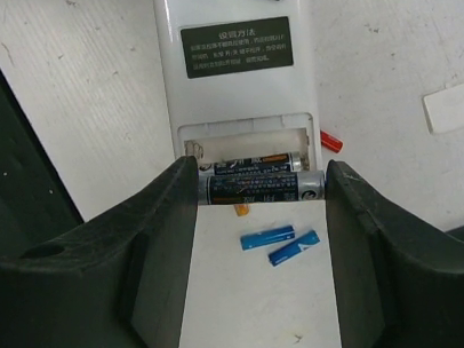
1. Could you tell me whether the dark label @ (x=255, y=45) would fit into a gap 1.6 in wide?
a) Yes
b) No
a
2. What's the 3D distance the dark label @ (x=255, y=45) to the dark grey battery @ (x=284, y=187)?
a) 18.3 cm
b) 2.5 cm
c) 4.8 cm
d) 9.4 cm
c
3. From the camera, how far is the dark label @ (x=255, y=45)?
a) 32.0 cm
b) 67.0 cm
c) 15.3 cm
c
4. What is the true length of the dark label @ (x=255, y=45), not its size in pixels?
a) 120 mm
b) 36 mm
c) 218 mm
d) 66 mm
b
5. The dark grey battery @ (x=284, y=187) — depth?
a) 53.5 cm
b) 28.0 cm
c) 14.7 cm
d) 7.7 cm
c
